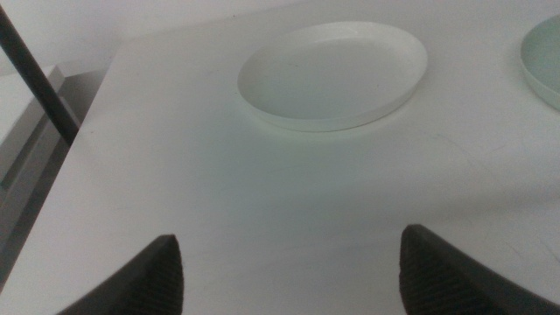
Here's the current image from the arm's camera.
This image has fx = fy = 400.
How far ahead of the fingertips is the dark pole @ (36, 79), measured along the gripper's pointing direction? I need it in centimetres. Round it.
28 cm

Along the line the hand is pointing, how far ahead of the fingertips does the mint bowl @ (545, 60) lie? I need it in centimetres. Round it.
28 cm

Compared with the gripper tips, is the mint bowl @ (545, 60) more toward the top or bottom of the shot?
top

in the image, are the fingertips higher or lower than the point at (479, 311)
higher

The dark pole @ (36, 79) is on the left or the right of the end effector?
left

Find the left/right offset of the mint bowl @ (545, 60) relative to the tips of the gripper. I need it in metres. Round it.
0.24 m to the right

